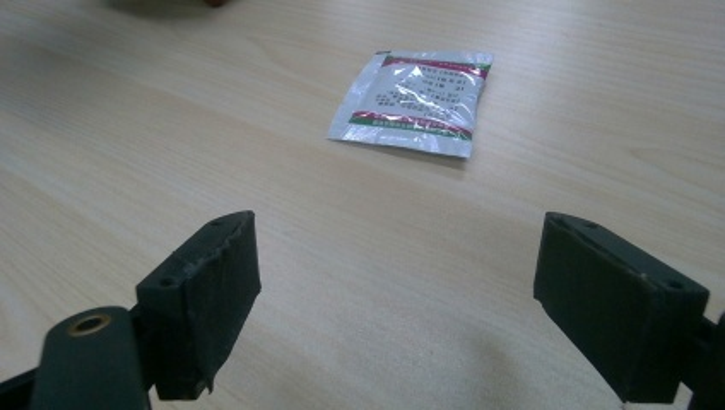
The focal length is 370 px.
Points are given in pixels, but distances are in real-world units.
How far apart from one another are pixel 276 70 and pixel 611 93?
0.187m

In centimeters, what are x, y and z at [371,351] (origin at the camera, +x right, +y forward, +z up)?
(0.3, 12.1, -4.8)

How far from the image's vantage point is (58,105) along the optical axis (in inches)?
8.25

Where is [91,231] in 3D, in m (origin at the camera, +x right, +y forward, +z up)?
(-0.113, 0.155, -0.011)

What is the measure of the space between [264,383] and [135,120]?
0.159 meters

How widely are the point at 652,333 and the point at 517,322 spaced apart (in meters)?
0.066

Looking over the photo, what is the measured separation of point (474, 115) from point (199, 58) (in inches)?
6.77

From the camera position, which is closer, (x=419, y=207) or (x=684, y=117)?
(x=419, y=207)

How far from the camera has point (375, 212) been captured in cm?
15.5

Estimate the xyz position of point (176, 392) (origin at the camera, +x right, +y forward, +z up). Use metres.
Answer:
(-0.033, 0.066, -0.034)

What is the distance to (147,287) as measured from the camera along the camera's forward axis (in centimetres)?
6.1

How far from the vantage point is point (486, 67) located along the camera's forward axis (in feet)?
0.661

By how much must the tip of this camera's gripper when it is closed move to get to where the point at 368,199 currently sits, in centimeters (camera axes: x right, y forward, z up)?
(-0.6, 4.7, 0.9)

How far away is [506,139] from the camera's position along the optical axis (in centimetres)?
17.8

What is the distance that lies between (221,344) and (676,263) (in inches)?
6.16

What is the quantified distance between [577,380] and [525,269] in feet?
0.127

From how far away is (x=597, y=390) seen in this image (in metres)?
0.112

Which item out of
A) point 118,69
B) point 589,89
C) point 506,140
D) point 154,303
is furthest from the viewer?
point 118,69

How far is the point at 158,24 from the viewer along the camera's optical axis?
0.862ft

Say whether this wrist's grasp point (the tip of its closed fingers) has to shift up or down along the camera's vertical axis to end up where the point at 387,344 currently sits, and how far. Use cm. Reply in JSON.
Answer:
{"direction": "down", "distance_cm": 3.9}

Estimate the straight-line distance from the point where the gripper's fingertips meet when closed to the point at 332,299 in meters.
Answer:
0.039

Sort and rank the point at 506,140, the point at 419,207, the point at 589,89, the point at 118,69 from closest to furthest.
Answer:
the point at 419,207 → the point at 506,140 → the point at 589,89 → the point at 118,69

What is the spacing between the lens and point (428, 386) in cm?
11.4

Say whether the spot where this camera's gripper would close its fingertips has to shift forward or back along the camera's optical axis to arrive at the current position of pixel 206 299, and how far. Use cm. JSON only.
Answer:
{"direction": "back", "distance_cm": 4.4}

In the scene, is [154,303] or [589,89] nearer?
[154,303]

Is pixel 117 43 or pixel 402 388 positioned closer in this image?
pixel 402 388

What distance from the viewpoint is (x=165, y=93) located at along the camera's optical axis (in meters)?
0.212
